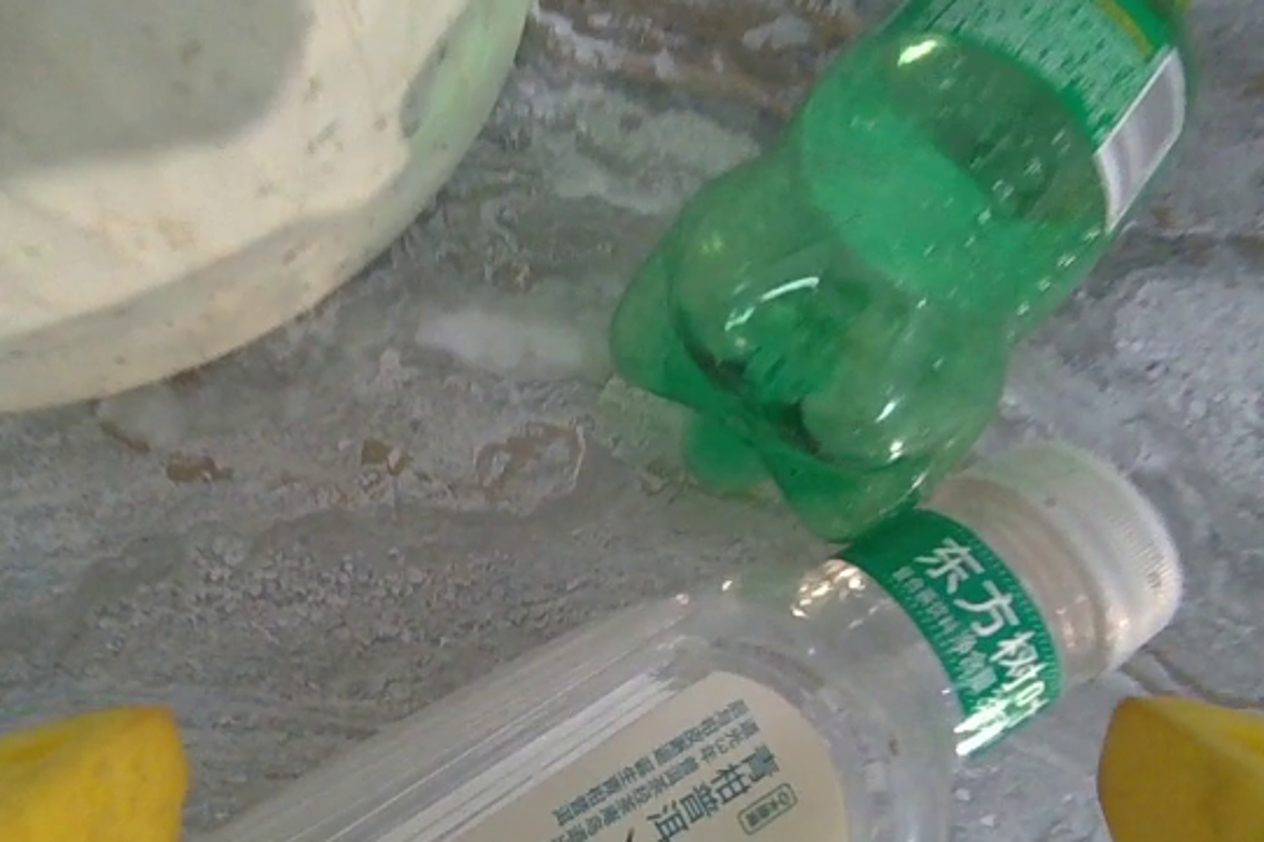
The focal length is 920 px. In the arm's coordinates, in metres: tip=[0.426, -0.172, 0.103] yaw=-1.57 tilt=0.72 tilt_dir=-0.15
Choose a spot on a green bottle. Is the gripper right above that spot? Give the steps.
Green bottle: pixel (833, 304)
Spot straight below the gripper: (614, 738)
Gap right in the picture ≈ 0.030 m
Gap up in the picture ≈ 0.058 m
Picture right, in the arm's axes = (cos(yaw), sin(yaw)) = (cos(-1.57), sin(-1.57)) = (0.001, -1.000)
Picture up, in the arm's axes = (-sin(yaw), cos(yaw)) = (1.000, 0.001)
Move = gap right · picture right + gap up · picture up = 0.030 · (0.001, -1.000) + 0.058 · (1.000, 0.001) = (0.058, -0.030) m
Goal = tip + move = (0.426, -0.172) + (0.058, -0.030) = (0.484, -0.202) m
Distance to move = √(0.058² + (-0.030)²) = 0.065 m
Lined up (within 0.02 m)? 0.065 ≥ 0.02, so no
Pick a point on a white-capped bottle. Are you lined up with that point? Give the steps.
White-capped bottle: pixel (703, 784)
Spot straight below the gripper: (614, 738)
Gap right in the picture ≈ 0.011 m
Gap up in the picture ≈ -0.006 m
Picture right, in the arm's axes = (cos(yaw), sin(yaw)) = (cos(-1.57), sin(-1.57)) = (0.001, -1.000)
Picture up, in the arm's axes = (-sin(yaw), cos(yaw)) = (1.000, 0.001)
Move = gap right · picture right + gap up · picture up = 0.011 · (0.001, -1.000) + (-0.006) · (1.000, 0.001) = (-0.006, -0.011) m
Goal = tip + move = (0.426, -0.172) + (-0.006, -0.011) = (0.420, -0.183) m
Distance to move = √((-0.006)² + (-0.011)²) = 0.013 m
Lined up (within 0.02 m)? 0.013 < 0.02, so yes
